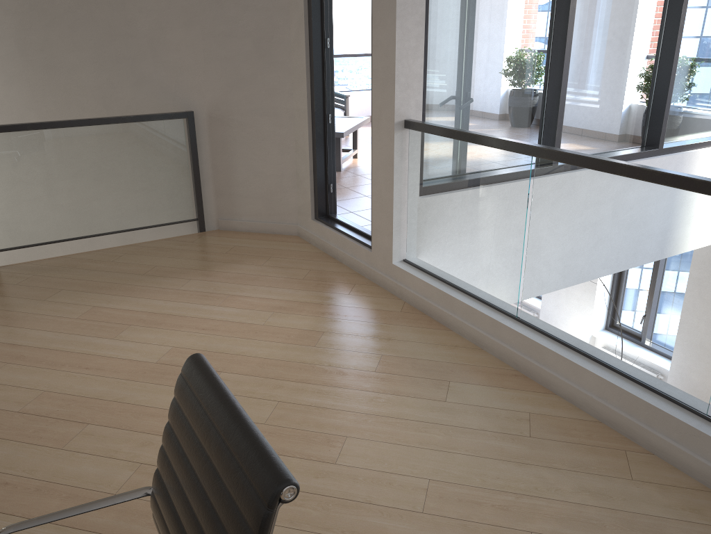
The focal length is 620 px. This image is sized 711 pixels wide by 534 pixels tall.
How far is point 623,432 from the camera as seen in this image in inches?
102

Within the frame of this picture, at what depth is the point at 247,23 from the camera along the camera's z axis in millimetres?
4623

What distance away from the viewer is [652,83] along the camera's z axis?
498 cm

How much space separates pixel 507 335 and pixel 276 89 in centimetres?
273

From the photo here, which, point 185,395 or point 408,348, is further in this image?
point 408,348

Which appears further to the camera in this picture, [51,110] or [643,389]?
[51,110]

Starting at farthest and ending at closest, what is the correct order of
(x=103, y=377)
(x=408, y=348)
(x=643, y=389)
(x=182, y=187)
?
(x=182, y=187), (x=408, y=348), (x=103, y=377), (x=643, y=389)

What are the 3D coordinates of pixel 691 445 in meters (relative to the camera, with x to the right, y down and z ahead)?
(1.28, 0.68, 2.34)

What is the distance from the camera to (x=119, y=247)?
4.90 meters

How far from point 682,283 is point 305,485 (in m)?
1.63

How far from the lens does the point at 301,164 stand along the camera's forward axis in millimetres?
4833

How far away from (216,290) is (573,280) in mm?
2296

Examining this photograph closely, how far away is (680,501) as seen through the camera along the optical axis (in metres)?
2.24

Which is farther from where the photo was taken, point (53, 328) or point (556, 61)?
point (556, 61)

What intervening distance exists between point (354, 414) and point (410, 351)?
2.12 feet

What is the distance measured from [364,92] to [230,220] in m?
5.87

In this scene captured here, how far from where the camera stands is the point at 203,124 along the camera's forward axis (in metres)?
5.00

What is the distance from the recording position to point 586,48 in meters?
4.48

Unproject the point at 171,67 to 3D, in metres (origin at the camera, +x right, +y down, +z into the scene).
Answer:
(-1.47, -1.58, 4.90)

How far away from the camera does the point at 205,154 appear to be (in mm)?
5088

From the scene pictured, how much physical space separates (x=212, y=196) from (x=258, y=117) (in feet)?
2.67

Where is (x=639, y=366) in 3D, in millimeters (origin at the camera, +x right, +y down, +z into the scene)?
(1193, 416, 2589)

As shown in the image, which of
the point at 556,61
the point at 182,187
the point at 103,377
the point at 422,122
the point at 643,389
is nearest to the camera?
the point at 643,389
